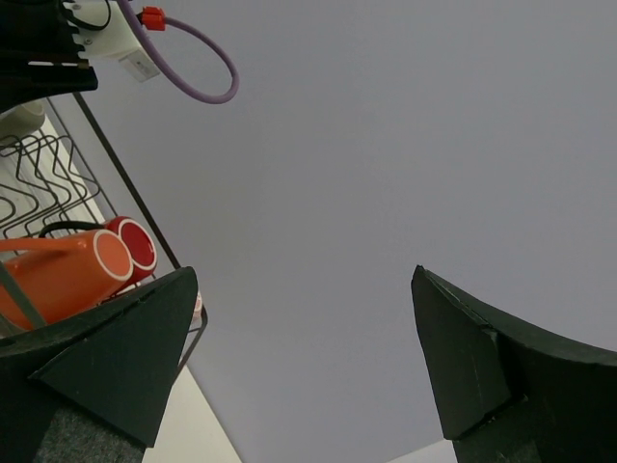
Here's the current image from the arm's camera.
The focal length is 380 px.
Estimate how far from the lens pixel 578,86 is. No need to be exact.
54 cm
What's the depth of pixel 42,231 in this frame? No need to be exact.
42 cm
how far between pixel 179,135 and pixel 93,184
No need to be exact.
17 cm
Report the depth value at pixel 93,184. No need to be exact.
62 cm
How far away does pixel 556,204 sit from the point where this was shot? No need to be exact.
58 cm
